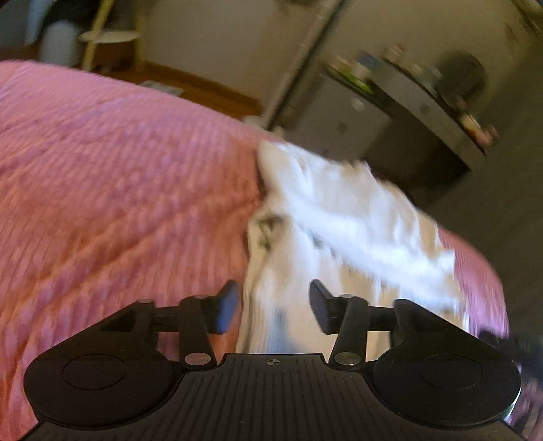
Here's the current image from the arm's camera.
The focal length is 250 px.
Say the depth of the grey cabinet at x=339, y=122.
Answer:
122.3 centimeters
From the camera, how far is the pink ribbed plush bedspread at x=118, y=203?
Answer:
21.5 centimeters
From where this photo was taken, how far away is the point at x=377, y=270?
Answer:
27.9 centimeters
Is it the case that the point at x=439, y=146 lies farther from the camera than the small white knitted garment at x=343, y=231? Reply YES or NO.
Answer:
YES
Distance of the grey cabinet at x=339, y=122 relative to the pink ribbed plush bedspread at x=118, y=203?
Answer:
123.2 centimeters
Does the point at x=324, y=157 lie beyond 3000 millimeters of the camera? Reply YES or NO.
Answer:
NO
